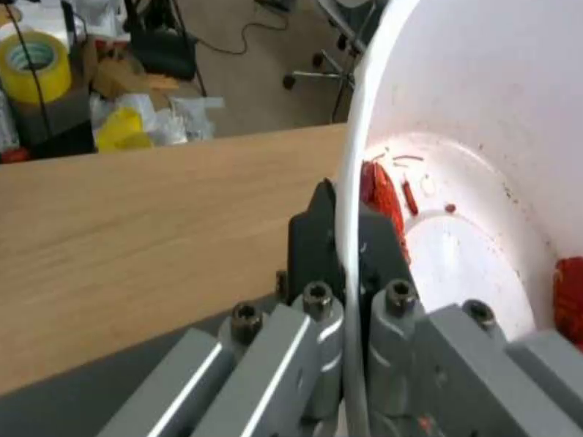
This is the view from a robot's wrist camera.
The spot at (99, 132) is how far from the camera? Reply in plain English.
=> Measured from the camera, the spot at (99, 132) is 130.8 cm away.
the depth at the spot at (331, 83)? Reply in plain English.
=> The spot at (331, 83) has a depth from the camera of 251.2 cm.
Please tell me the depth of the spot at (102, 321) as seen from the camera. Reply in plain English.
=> The depth at the spot at (102, 321) is 44.7 cm.
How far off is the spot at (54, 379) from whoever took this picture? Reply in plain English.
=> The z-distance from the camera to the spot at (54, 379) is 40.0 cm.
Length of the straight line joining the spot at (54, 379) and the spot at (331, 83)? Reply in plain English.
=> Straight-line distance, the spot at (54, 379) to the spot at (331, 83): 234.4 cm.
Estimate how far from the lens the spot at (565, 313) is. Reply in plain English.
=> Looking through the camera, the spot at (565, 313) is about 19.7 cm away.
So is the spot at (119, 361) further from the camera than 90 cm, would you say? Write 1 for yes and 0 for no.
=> 0
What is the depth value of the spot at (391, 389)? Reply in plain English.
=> Measured from the camera, the spot at (391, 389) is 9.7 cm away.
